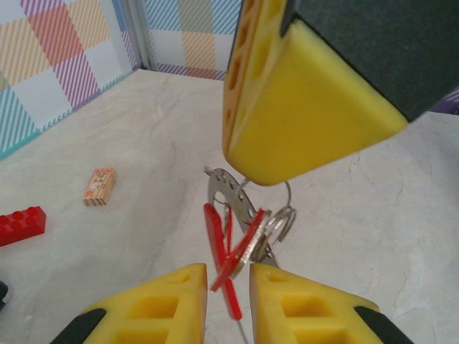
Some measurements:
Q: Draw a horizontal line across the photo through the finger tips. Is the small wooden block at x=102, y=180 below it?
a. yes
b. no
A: b.
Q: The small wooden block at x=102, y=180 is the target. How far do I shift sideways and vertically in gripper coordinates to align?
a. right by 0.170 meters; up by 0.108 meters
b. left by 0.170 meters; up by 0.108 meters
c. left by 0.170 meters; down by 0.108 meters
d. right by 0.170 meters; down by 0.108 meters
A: c.
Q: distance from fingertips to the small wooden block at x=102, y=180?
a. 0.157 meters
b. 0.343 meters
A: b.
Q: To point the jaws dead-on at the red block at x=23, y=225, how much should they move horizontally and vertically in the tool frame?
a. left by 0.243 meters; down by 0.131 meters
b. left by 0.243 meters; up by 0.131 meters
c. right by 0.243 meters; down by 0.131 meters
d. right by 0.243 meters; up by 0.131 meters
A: a.
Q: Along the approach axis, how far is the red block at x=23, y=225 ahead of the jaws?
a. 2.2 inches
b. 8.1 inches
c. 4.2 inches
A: b.
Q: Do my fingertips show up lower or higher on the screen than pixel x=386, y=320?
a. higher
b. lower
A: a.
